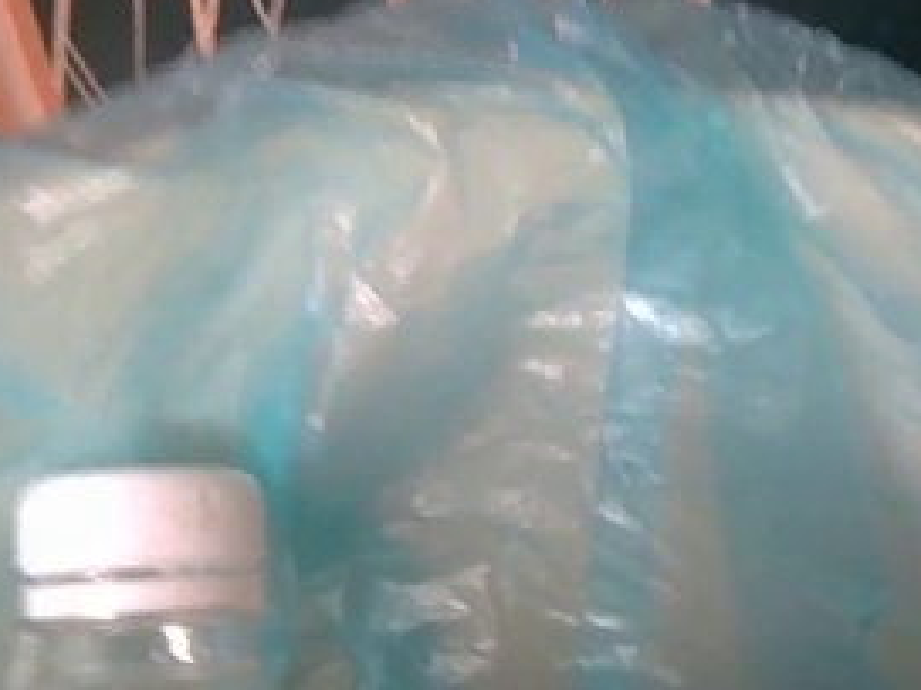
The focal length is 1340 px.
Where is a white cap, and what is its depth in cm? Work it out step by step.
Pixel: (116, 542)
Opposite edges: (18, 542), (265, 542)
Apparent size = 265 − 18 = 247 px
Physical size ≈ 3.1 cm
Distance from the camera = focal length × physical size ÷ apparent size = 1340 × 3.1 ÷ 247 = 16.8 cm
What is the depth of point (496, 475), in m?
0.191
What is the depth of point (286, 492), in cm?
18.3
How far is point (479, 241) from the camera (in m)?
0.168
